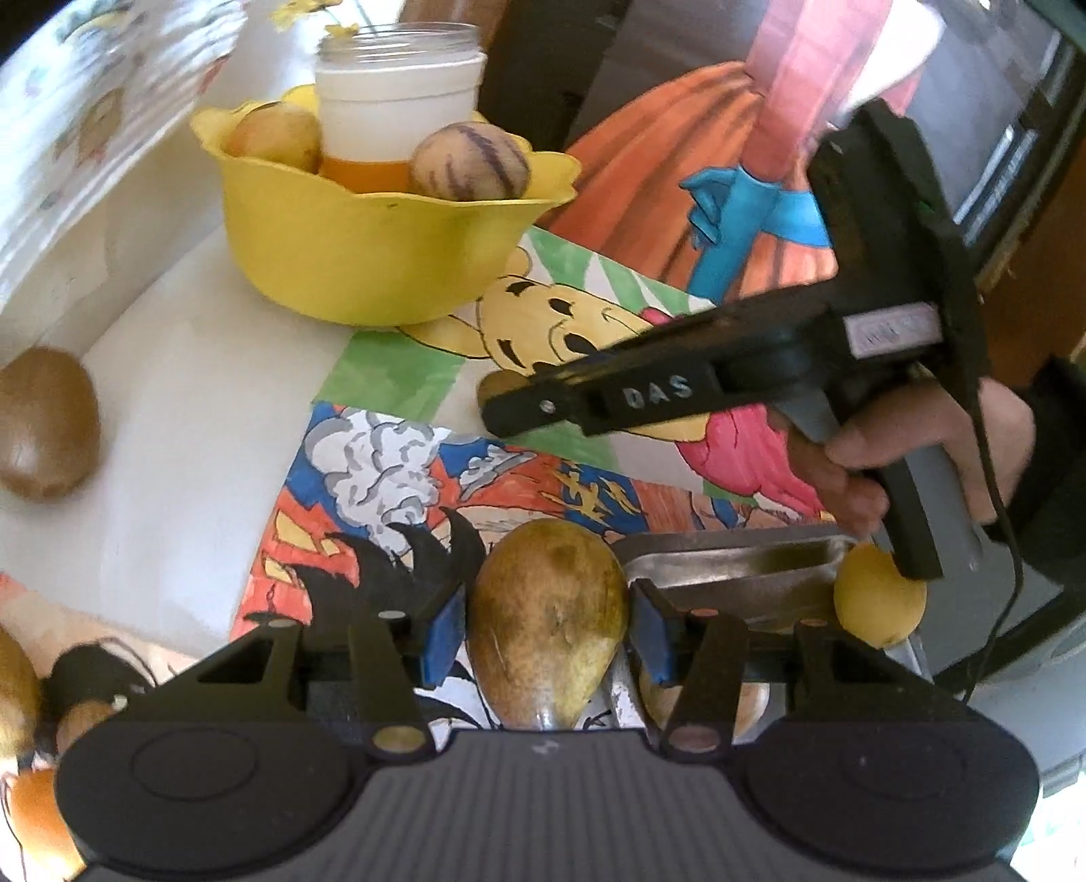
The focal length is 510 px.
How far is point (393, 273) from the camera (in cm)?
20.5
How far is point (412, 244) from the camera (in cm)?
19.1
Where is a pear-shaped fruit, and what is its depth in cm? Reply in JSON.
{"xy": [547, 625], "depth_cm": 12.3}
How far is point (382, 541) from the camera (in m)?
0.18
